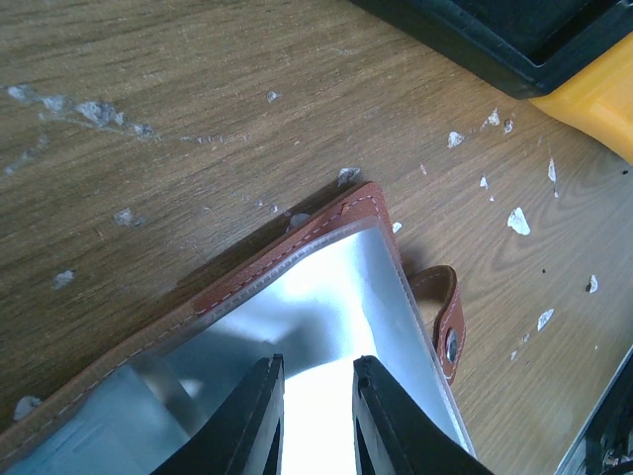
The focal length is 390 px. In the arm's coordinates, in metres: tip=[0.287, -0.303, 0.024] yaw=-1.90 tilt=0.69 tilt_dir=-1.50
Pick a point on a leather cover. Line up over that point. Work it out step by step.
Leather cover: at (363, 202)
Where the gripper would land: (304, 371)
Offset right in the image: about 0.022 m
Offset up in the image: about 0.042 m
Image right, in the arm's axes = (cos(yaw), sin(yaw)) = (cos(-1.90), sin(-1.90)) = (-0.323, -0.946)
Image up, in the arm's axes = (-sin(yaw), cos(yaw)) = (0.946, -0.323)
Move = offset right * image right + offset up * image up = 0.022 * (-0.323, -0.946) + 0.042 * (0.946, -0.323) = (0.033, -0.034) m
Target = tip + move = (0.287, -0.303) + (0.033, -0.034) = (0.320, -0.337) m
Distance to move = sqrt(0.033^2 + (-0.034)^2) = 0.047 m
Lined up already (within 0.02 m)? 0.047 >= 0.02, so no
